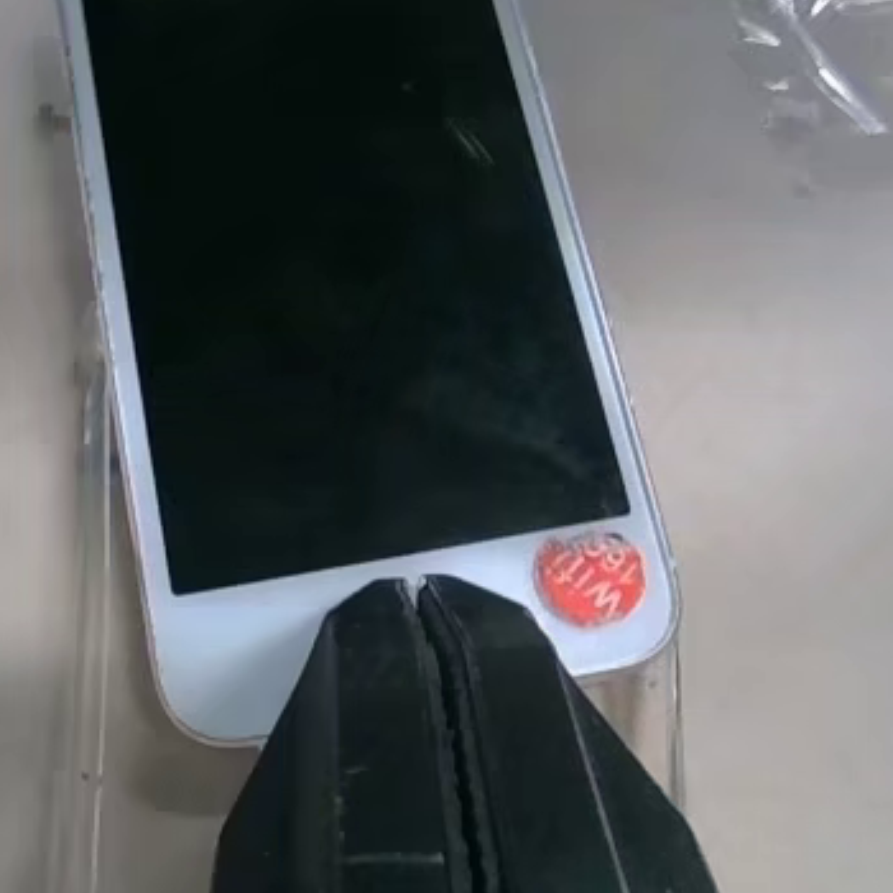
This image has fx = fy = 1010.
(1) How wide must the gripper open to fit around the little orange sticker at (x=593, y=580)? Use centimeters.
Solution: roughly 1.1 cm
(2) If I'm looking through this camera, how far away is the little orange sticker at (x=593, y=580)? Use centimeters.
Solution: 10.4 cm.
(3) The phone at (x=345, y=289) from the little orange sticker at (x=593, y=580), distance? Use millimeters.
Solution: Close to 42 mm.
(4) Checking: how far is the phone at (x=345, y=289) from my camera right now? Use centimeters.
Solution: Roughly 11.3 cm from the viewpoint.
